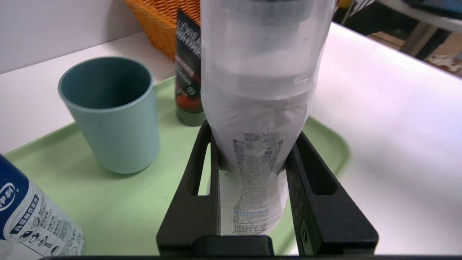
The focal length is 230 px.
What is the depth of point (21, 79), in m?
0.33
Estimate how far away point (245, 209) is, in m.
0.15
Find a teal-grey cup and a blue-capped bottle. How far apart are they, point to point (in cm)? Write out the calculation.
Teal-grey cup: pixel (112, 119), depth ≈ 17.9 cm
Blue-capped bottle: pixel (35, 217), depth ≈ 13.4 cm
Offset in the image plane ≈ 6.3 cm
Depth offset = 17.9 - 13.4 = 4.5 cm
Total distance = √(offset in the image plane² + depth offset²) = √(6.3² + 4.5²) = 7.7 cm
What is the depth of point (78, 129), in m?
0.28
